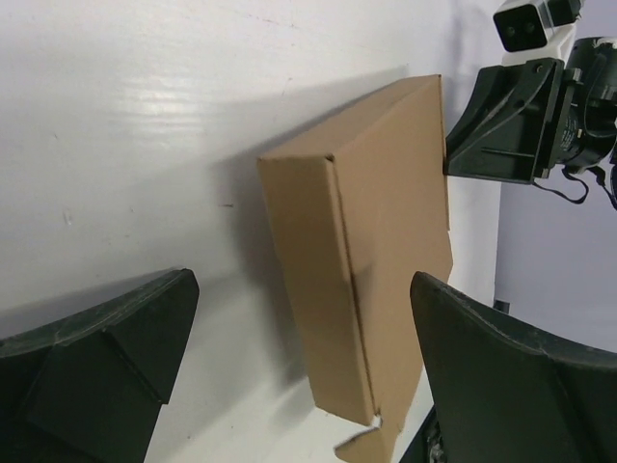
Q1. if the hand moves 4.4 cm straight ahead, does it still fall short of the cardboard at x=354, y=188
A1. No

Q2. How far is the cardboard laterally from where the fingertips are? Reply in plain English.
A2. Measured sideways from the fingers, the position of the cardboard is 2.0 cm to the right.

